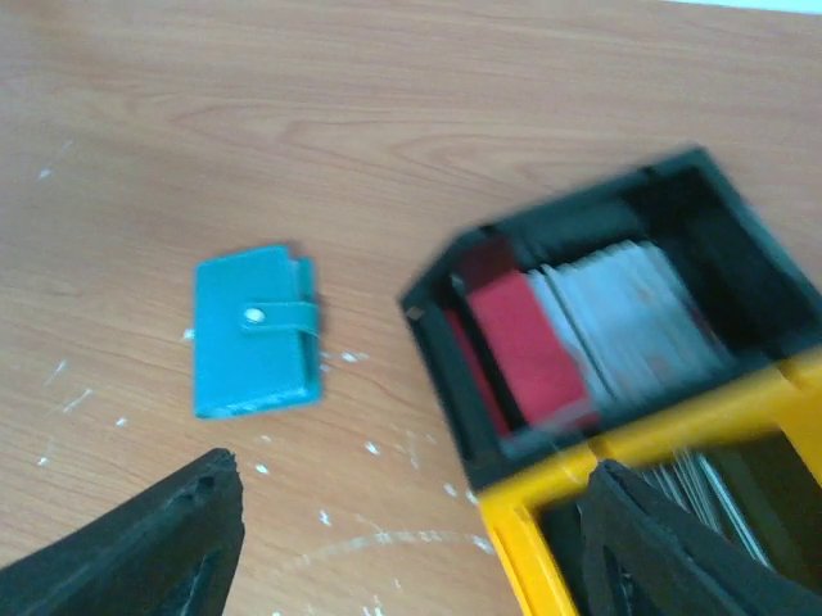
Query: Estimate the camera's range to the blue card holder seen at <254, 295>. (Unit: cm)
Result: Maybe 32.5 cm.
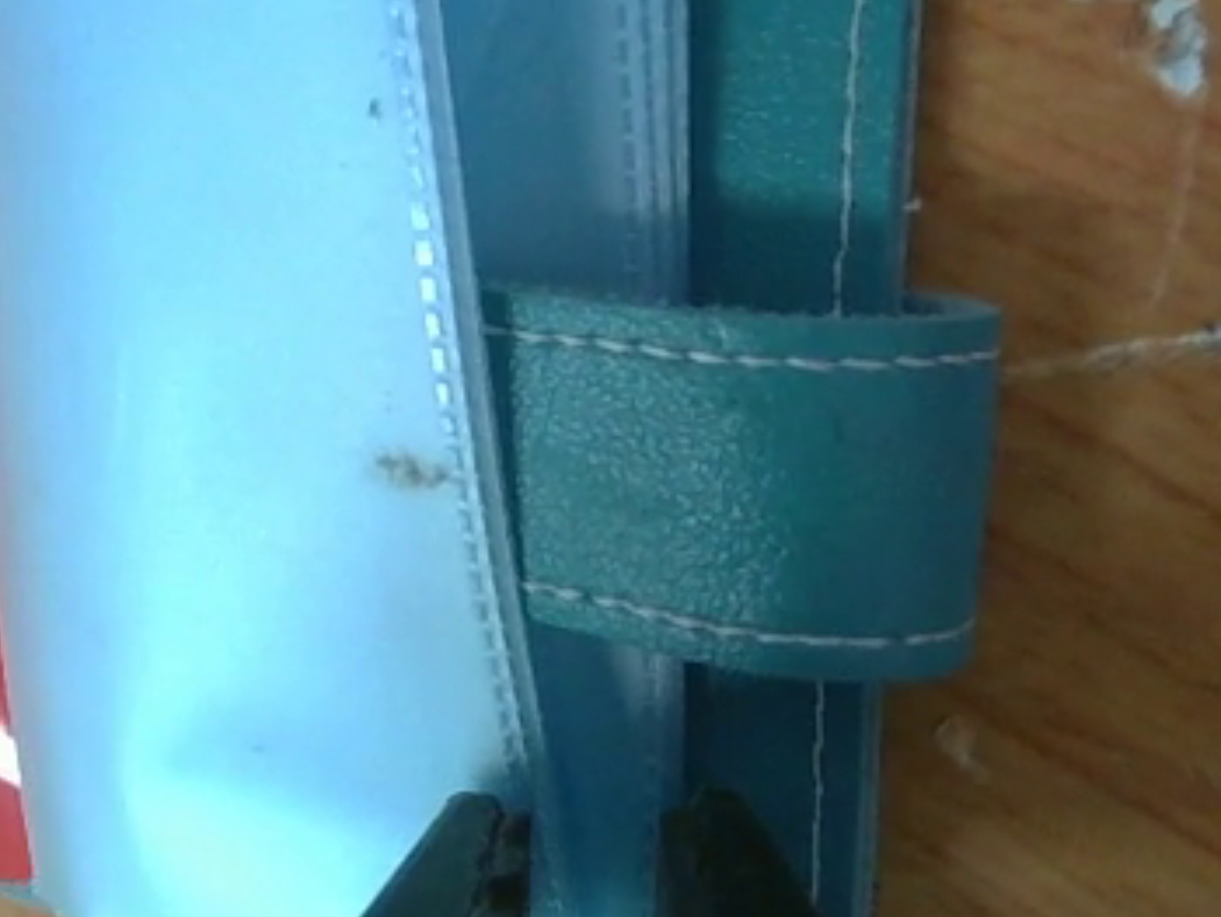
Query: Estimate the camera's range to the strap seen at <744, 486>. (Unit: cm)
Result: Maybe 7.8 cm.
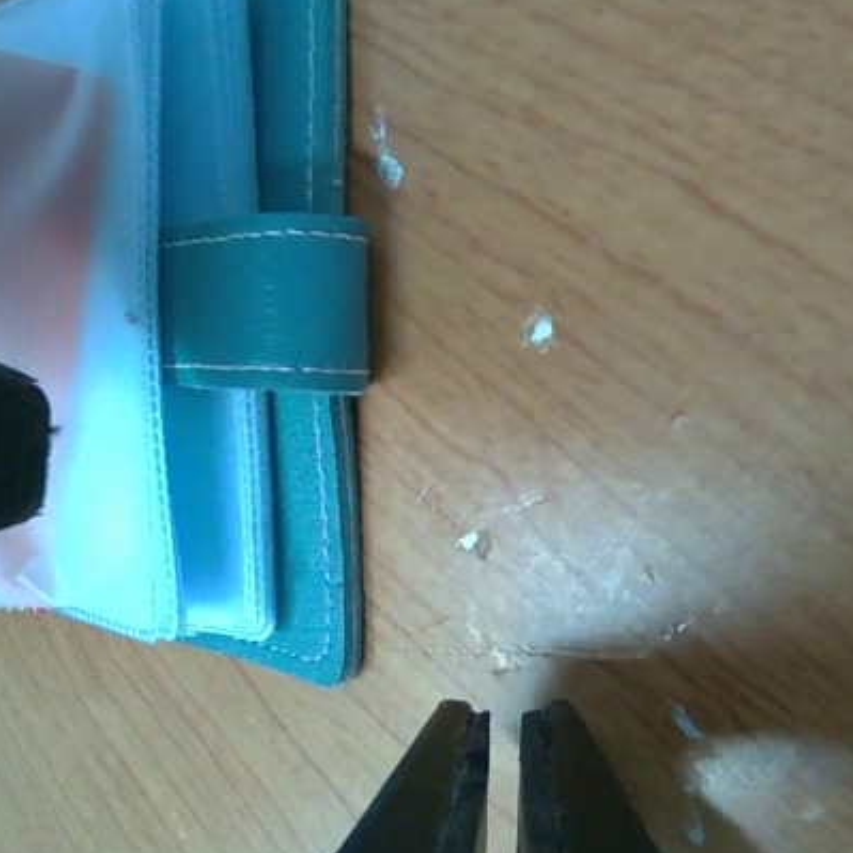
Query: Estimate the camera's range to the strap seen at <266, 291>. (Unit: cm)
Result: Maybe 10.1 cm.
